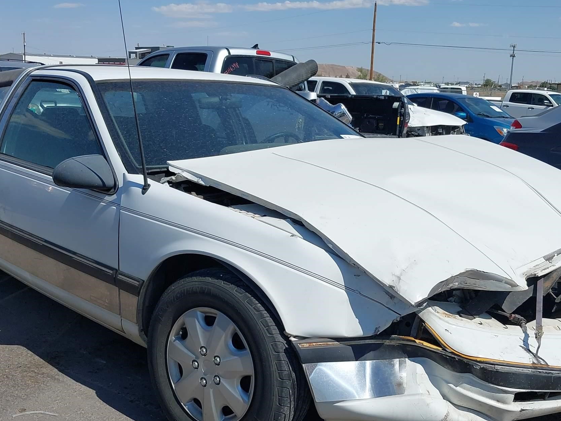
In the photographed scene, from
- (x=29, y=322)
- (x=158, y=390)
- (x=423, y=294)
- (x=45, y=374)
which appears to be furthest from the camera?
(x=29, y=322)

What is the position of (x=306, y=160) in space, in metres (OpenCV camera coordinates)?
(0.13, -0.24, 3.27)

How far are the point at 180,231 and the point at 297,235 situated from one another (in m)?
0.58

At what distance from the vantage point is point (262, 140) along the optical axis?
3.83 m

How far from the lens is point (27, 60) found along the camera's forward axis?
1792cm

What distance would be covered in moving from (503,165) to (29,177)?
2599 millimetres

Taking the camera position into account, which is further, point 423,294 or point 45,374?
point 45,374

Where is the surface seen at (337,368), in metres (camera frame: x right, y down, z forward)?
(0.21, 0.58, 2.45)

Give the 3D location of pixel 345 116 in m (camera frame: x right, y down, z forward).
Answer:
(0.51, -0.73, 5.21)

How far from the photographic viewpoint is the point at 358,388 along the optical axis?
96.5 inches

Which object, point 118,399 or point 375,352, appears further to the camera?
point 118,399

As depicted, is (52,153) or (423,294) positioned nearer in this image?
(423,294)

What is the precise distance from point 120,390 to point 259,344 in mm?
1227

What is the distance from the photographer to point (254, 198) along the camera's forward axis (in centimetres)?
271

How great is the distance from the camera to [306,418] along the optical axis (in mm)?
3155

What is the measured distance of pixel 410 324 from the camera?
2.52m

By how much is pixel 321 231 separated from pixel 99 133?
146 cm

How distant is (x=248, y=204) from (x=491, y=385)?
4.08 feet

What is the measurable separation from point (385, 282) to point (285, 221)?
0.52 metres

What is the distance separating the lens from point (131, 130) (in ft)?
11.2

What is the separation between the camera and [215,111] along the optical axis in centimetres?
380

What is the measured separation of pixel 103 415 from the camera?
10.3 ft

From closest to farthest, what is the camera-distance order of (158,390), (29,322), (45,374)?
(158,390) < (45,374) < (29,322)
